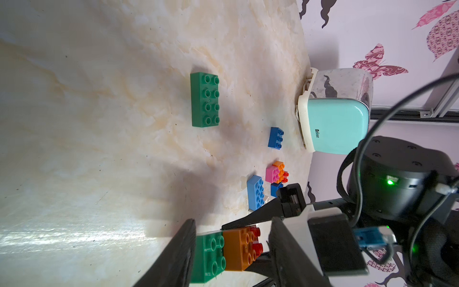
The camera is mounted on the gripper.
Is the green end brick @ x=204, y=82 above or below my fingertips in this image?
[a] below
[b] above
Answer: b
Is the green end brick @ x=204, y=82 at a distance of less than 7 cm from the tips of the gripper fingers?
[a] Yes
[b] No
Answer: b
